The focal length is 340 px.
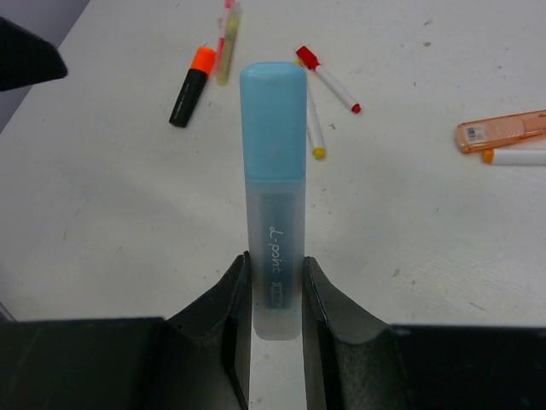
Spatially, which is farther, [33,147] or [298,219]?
[33,147]

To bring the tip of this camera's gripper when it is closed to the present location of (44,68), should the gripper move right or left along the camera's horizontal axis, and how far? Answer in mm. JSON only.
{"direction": "left", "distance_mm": 94}

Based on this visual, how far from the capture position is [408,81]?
33.1cm

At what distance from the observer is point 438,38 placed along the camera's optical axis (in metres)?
0.334

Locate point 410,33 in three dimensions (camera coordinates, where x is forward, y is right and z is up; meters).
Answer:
(0.346, 0.136, 0.184)

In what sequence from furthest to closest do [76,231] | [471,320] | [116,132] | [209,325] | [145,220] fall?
[116,132], [76,231], [145,220], [471,320], [209,325]

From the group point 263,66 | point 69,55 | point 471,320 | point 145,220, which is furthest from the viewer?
point 69,55

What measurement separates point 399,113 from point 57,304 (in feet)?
1.447

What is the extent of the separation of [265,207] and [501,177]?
246mm

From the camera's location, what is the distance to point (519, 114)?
0.279 meters

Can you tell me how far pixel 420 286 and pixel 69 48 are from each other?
634 mm

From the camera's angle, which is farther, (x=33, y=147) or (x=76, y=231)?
(x=33, y=147)

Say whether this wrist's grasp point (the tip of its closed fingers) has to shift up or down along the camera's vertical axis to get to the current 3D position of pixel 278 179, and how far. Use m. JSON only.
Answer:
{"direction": "up", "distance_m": 0.029}

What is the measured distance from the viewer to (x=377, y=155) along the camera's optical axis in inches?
12.56

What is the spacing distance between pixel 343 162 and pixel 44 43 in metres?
0.252

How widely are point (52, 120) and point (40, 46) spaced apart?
459mm

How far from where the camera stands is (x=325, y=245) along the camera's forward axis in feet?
1.019

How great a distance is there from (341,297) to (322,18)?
388mm

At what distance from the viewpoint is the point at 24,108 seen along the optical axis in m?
0.544

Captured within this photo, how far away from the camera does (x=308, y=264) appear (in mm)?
127

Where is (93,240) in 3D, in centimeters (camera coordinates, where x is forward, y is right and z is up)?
(40.8, -22.8, -3.7)

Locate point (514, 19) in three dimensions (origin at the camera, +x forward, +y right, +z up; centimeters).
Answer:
(31.4, 22.2, 18.1)

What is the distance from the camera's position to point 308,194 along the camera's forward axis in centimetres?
33.1

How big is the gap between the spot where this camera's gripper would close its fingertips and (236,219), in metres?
0.205

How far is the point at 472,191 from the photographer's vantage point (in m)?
0.282

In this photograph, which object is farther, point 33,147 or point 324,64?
point 33,147

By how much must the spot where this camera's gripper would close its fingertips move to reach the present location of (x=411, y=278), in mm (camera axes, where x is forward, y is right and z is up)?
(129, 111, -38)
